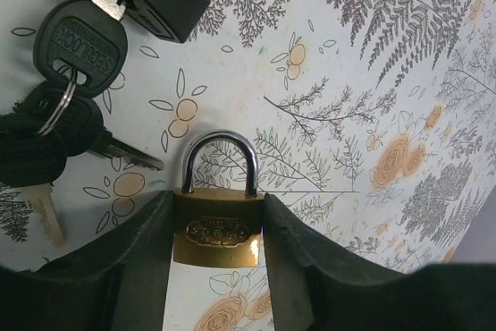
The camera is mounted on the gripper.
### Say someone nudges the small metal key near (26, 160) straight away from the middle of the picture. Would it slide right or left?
left

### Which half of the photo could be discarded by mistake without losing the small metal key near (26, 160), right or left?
right

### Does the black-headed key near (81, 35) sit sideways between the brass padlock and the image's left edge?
yes

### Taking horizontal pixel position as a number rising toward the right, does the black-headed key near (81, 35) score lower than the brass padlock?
yes

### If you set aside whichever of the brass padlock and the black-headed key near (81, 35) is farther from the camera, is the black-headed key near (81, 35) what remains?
yes

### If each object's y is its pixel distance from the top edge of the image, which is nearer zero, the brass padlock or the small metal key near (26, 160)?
the small metal key

